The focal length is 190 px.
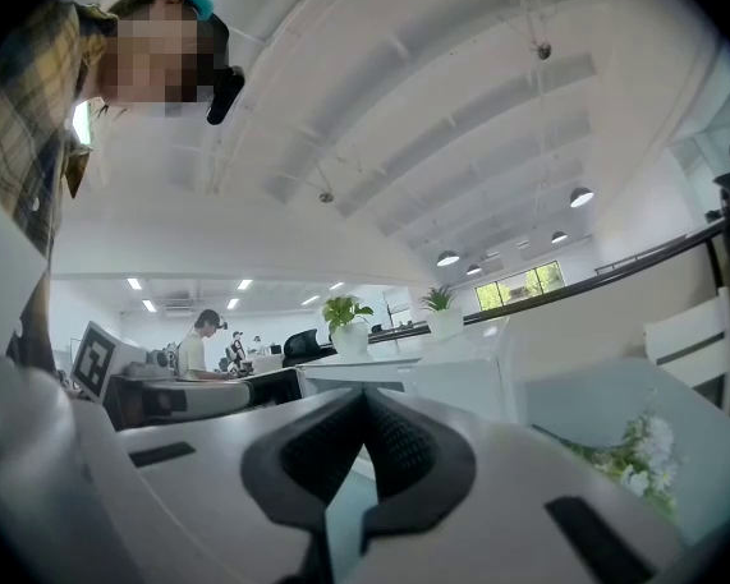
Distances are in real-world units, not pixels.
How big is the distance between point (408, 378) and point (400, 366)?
0.064 feet

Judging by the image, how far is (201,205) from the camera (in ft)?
7.23

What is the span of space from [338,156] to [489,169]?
114.74 inches

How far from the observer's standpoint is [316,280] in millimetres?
3600

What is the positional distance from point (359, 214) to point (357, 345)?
13.475ft

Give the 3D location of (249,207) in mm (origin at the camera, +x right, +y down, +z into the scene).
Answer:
(-1887, -1389, 2760)

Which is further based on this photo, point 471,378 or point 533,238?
point 533,238

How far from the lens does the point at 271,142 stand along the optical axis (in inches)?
80.10

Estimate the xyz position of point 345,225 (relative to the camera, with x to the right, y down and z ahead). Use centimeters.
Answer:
(-43.1, -149.2, 418.4)

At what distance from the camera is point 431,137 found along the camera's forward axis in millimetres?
2537

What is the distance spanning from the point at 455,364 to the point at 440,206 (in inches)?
176.33

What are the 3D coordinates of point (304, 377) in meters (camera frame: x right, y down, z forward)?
(-0.142, 0.201, 0.421)

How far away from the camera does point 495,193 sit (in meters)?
3.52

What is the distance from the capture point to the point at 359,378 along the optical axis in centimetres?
29.6

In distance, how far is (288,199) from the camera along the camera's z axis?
3.16 meters

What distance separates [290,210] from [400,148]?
2.20 m

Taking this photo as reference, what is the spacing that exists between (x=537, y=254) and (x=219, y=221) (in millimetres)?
7232

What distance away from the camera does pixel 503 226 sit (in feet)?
14.55

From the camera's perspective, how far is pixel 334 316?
41.6 cm

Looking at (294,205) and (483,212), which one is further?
(483,212)

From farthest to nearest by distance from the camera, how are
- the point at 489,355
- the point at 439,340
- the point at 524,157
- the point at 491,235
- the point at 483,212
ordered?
the point at 491,235 → the point at 483,212 → the point at 524,157 → the point at 439,340 → the point at 489,355

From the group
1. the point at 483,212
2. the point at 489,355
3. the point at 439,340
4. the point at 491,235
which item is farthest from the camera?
the point at 491,235

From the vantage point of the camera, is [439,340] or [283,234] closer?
[439,340]
